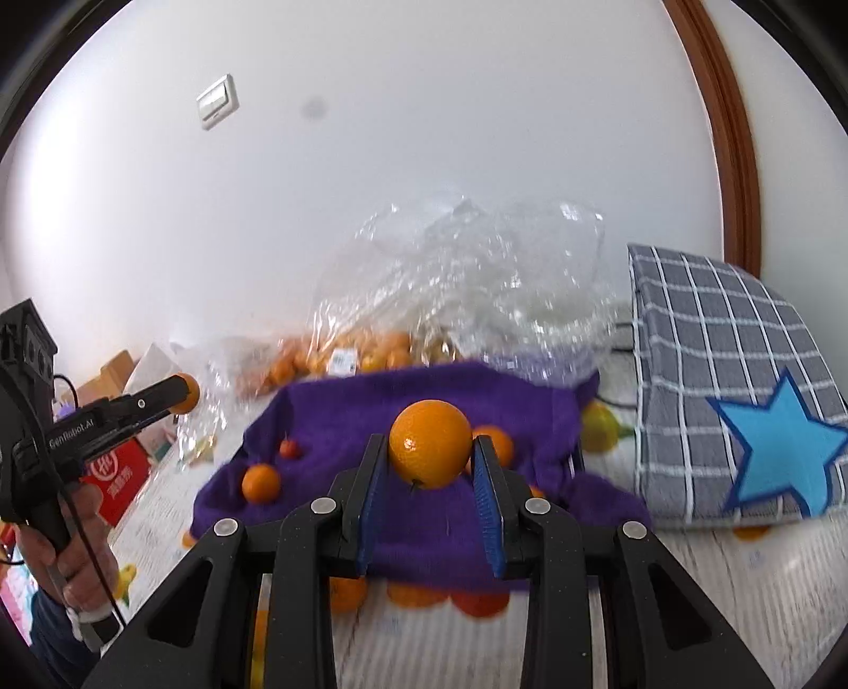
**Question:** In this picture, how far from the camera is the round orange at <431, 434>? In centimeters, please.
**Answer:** 11.2 cm.

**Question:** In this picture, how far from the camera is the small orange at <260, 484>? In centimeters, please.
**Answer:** 26.0 cm.

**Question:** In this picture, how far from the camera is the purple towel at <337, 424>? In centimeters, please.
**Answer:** 35.4 cm.

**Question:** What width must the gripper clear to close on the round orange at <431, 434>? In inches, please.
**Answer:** 1.2 in.

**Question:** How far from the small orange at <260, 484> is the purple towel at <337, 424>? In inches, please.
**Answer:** 4.6 in.

